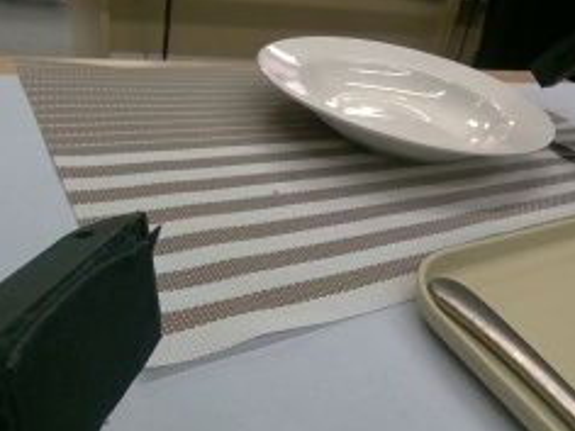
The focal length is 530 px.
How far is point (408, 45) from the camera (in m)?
1.89
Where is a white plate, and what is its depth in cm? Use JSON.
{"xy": [412, 105], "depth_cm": 42.5}
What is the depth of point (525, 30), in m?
1.64
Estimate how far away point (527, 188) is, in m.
0.36
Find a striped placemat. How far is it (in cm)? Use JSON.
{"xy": [303, 220], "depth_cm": 26.4}
